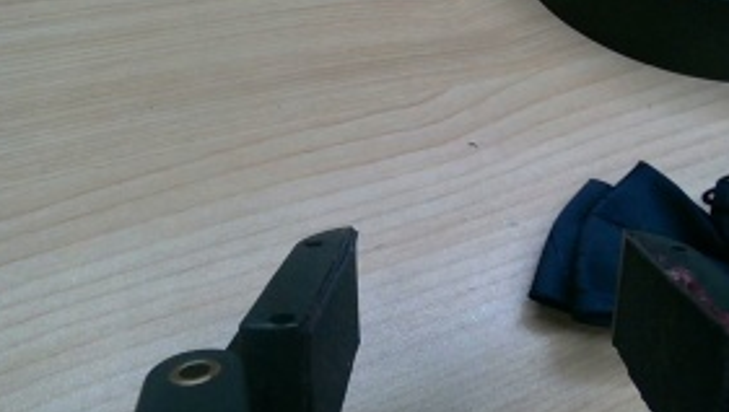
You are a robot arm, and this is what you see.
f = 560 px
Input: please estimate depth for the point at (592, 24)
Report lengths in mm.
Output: Around 197 mm.
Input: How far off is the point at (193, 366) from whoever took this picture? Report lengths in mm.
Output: The depth is 70 mm.
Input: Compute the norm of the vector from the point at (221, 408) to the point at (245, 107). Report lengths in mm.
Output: Looks like 134 mm.
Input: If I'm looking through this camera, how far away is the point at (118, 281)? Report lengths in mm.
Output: 147 mm from the camera.
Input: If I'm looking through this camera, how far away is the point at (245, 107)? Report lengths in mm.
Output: Depth: 183 mm.
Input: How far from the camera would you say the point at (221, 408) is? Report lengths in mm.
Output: It's roughly 62 mm from the lens.
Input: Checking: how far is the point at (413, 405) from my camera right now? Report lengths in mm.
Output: Looks like 125 mm.
